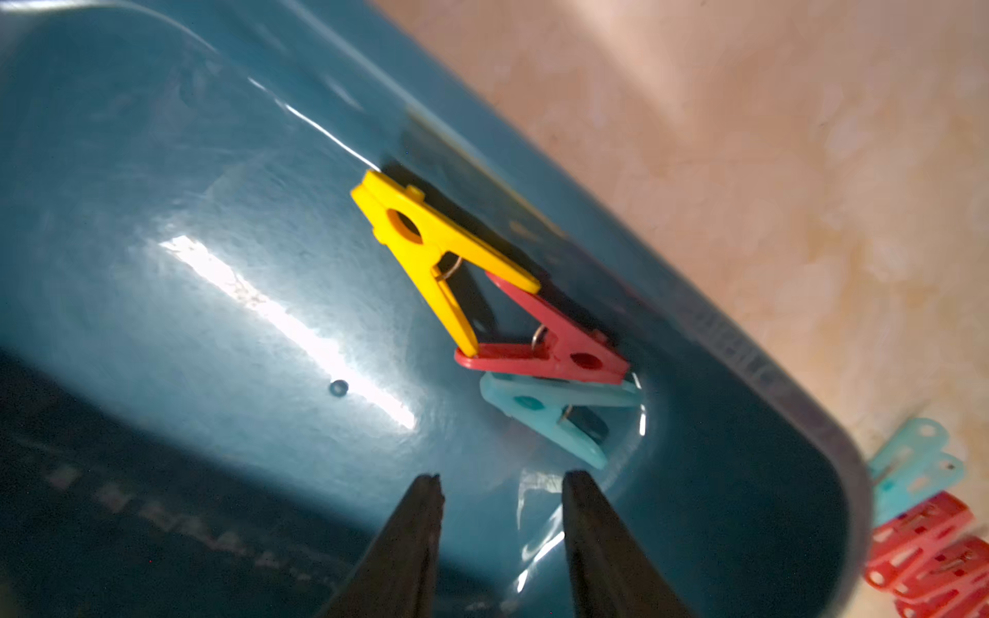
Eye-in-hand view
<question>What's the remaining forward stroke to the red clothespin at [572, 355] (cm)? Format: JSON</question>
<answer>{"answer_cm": 3.2}</answer>
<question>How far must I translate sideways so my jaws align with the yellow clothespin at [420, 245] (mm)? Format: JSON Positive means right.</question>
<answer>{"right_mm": -22}</answer>
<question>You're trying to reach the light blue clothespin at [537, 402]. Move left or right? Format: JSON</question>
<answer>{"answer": "right"}</answer>
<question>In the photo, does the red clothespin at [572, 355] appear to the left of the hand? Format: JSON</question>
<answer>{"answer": false}</answer>
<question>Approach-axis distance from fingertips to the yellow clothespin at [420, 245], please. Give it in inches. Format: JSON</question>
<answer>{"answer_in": 1.2}</answer>
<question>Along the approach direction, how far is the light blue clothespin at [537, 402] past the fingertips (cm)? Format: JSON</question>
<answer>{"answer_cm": 3.3}</answer>
